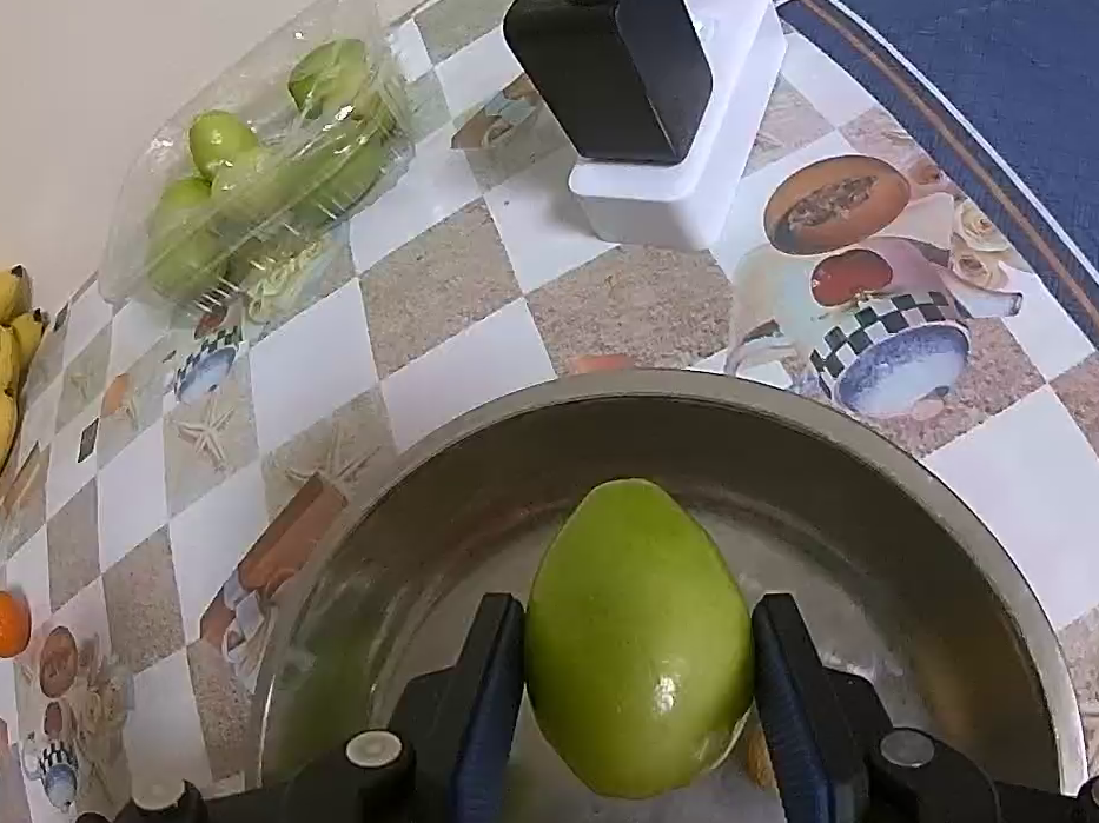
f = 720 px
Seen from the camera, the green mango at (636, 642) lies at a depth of 10 cm.
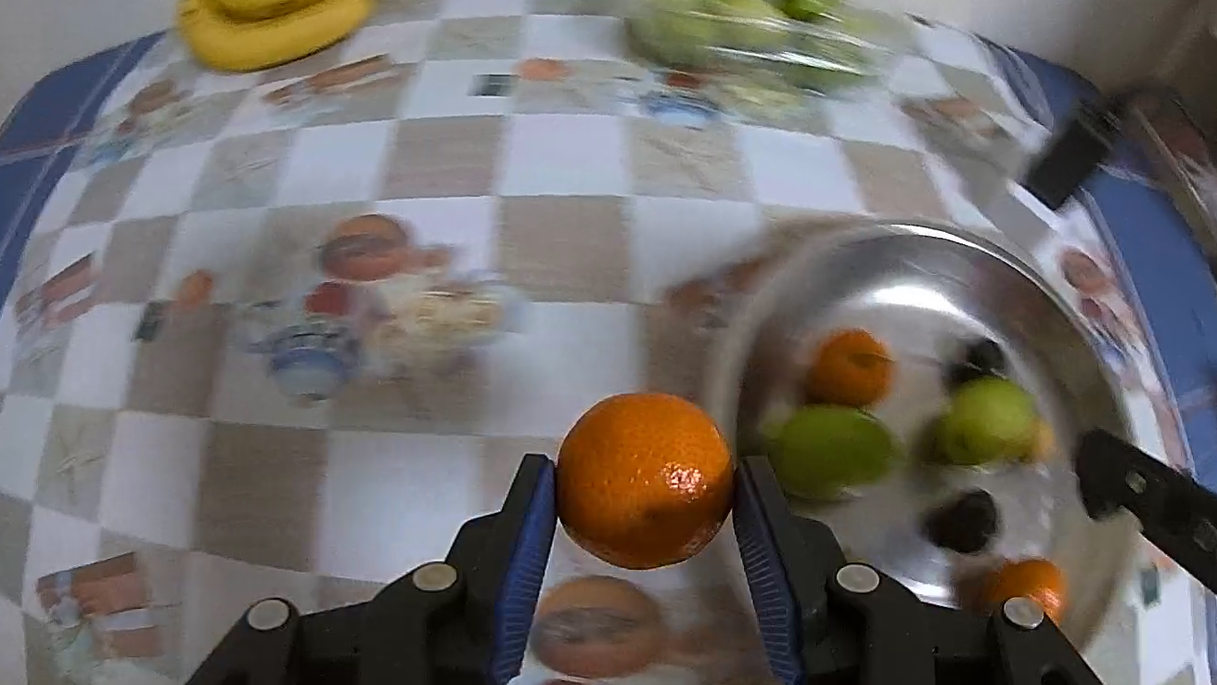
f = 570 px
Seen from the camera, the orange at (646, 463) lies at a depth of 11 cm.
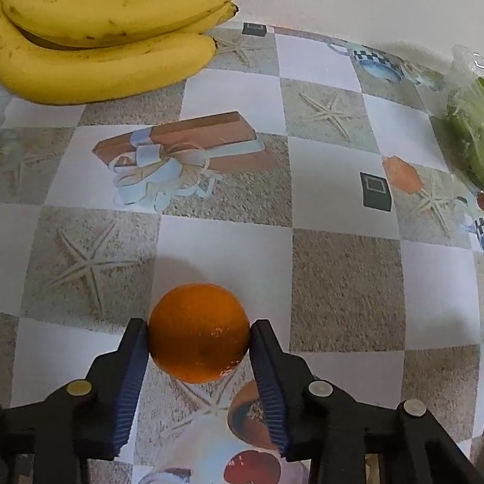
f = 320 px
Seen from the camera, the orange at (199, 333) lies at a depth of 11 cm.
